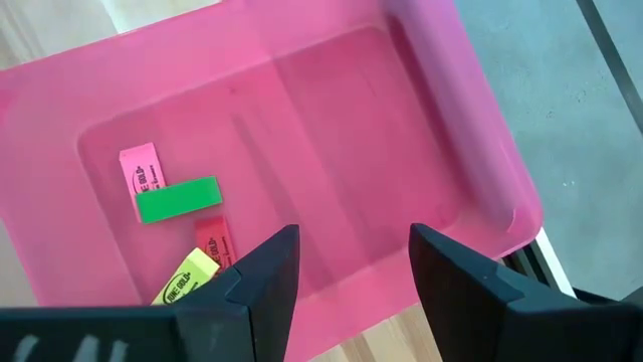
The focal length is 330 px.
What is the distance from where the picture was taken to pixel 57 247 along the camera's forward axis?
0.21 m

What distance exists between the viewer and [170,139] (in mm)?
226

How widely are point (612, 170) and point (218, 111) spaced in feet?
5.11

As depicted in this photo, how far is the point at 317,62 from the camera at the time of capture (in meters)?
0.25

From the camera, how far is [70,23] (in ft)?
0.74

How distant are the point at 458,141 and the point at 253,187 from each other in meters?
0.15

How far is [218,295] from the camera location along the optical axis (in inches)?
2.39

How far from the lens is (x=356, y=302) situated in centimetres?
23.6

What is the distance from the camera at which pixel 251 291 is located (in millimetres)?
63

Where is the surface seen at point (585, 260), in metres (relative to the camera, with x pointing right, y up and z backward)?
(0.953, -0.291, -1.198)

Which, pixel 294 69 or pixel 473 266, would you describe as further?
pixel 294 69

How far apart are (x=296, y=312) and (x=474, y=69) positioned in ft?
0.65

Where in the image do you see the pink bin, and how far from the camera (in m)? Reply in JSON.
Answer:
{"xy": [472, 131], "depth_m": 0.224}

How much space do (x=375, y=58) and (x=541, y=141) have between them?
4.032 feet

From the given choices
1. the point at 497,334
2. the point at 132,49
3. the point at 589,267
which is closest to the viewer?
the point at 497,334

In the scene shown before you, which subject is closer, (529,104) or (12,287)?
(12,287)

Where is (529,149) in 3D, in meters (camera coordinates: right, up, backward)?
(0.751, 0.123, -1.206)

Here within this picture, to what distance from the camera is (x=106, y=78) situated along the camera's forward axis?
0.19m
